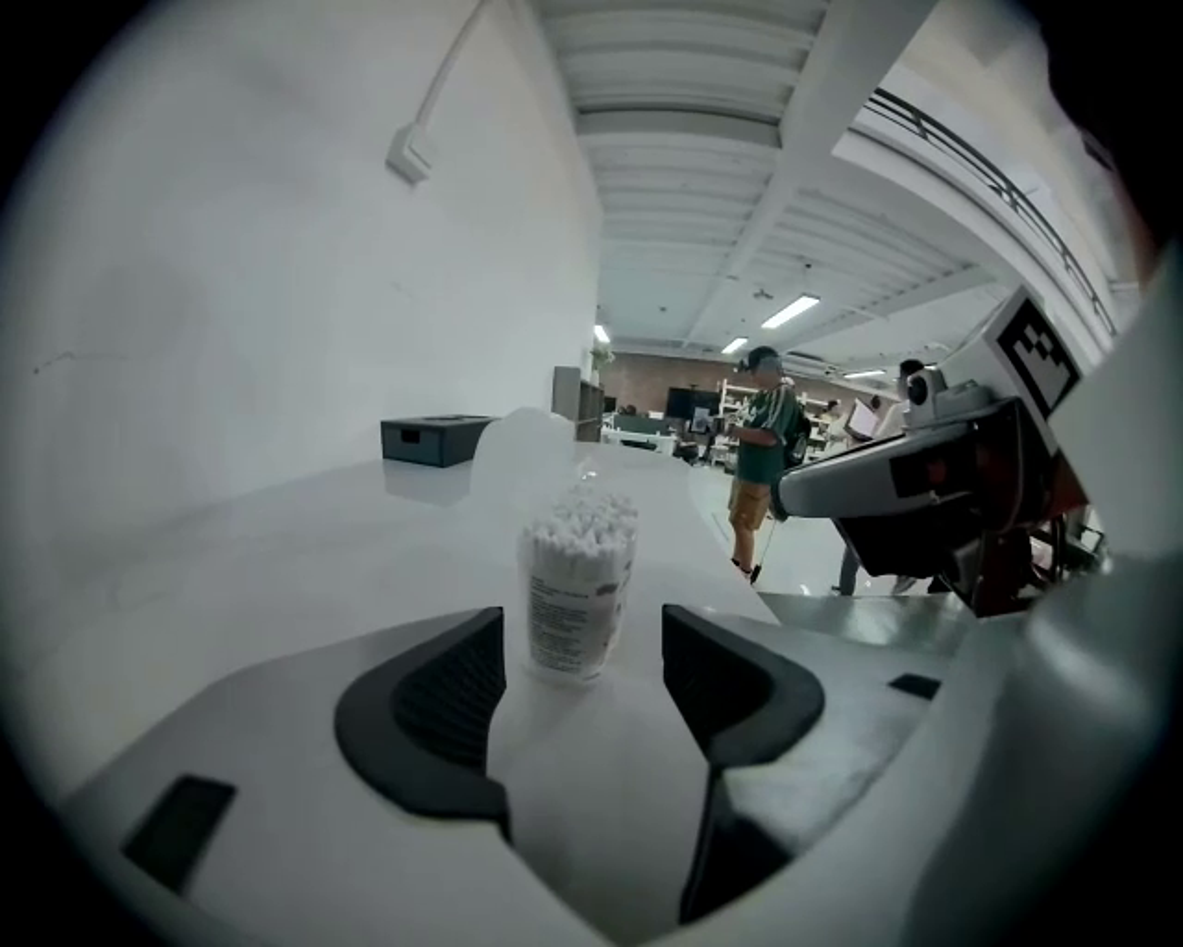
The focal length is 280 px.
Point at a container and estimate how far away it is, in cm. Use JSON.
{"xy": [577, 589], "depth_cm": 9.0}
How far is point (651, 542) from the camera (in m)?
0.249
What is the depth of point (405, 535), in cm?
21.3
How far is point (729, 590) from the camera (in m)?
0.180
